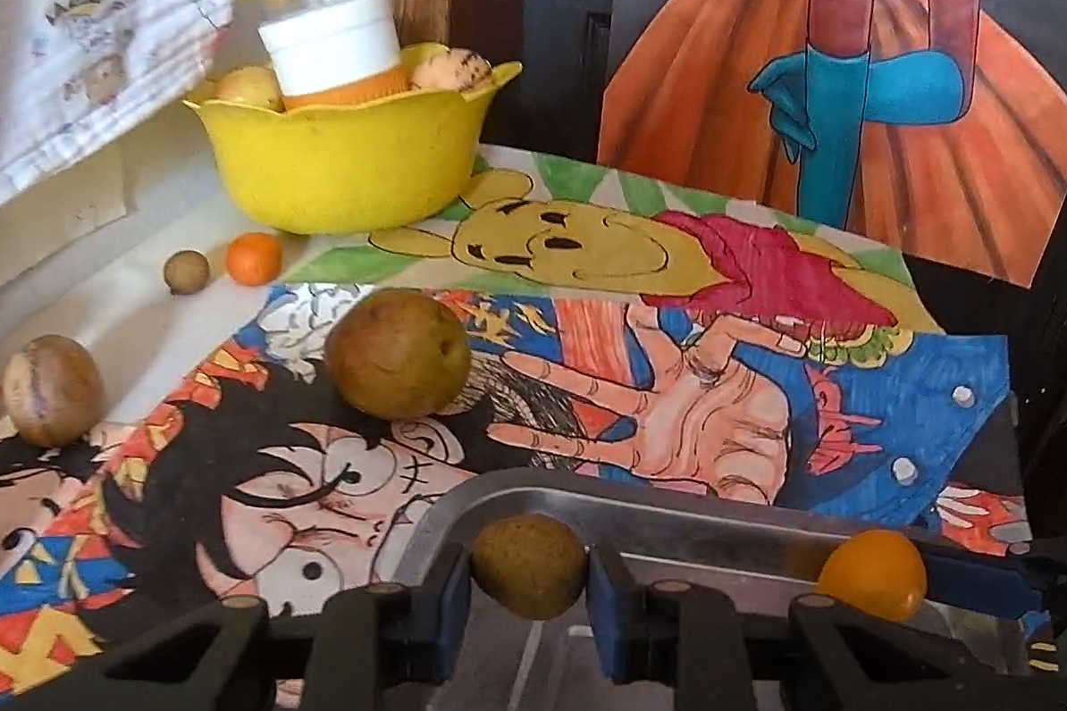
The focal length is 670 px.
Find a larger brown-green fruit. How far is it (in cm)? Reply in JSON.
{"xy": [399, 354], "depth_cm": 24.0}
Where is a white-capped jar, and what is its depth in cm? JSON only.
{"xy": [335, 48], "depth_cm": 33.5}
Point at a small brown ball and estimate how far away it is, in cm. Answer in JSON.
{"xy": [185, 271], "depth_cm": 33.5}
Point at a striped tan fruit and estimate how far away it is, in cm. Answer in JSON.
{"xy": [54, 389], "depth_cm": 22.4}
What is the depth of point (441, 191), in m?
0.401
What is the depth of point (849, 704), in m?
0.064
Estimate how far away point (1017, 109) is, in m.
0.563
